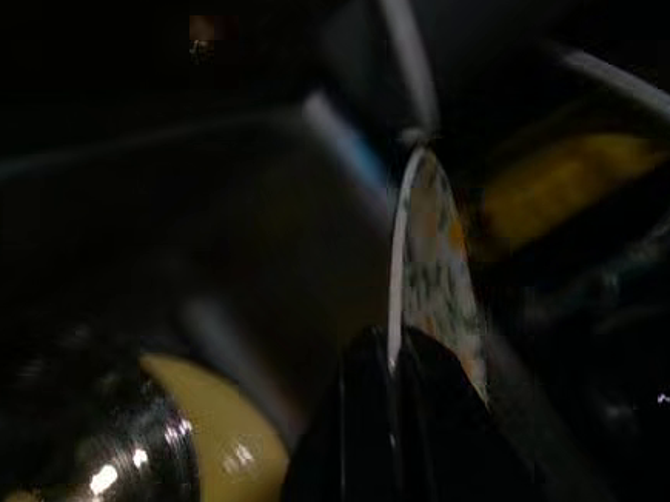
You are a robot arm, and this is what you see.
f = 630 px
Along the viewing direction, how far away is the point at (361, 79) in centimeters? No need to be exact. Spell it out.
forty-four centimetres
Estimate the distance between the camera and the point at (350, 11). Give it in centimeters. No need to be exact. Spell it out.
forty-five centimetres
In this picture, how far from the camera is the point at (19, 150) in centimeters? No need to be exact. Spell it out.
twenty-two centimetres
Let me know the depth of the point at (530, 23). Give it in centimeters. No need to be exact. Spell it out.
forty centimetres
Tell me which of the point at (570, 184) and the point at (370, 493) sits nearer to the lens.
the point at (370, 493)
Based on this photo, what's the distance between the point at (530, 23) and the point at (361, 79) in centimeters? No need to be exact. Spell it out.
twelve centimetres
